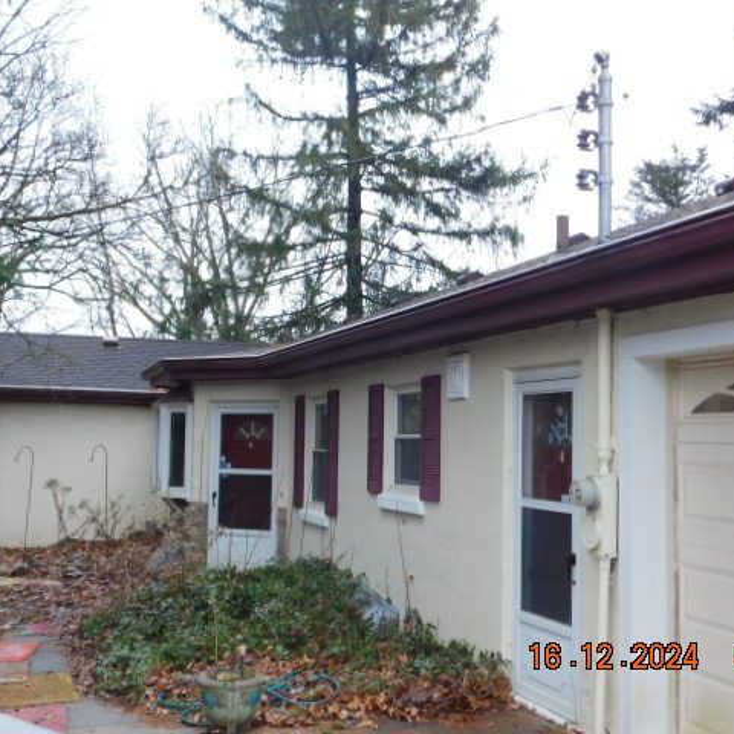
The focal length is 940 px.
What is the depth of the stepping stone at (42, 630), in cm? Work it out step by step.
Opposite edges: (22, 628), (57, 630)
True size ≈ 33.9 cm
Size in pixels = √((57 − 22)² + (630 − 628)²) = 35 px
Depth = focal length × true size ÷ size in pixels = 940 × 33.9 ÷ 35 = 910.5 cm
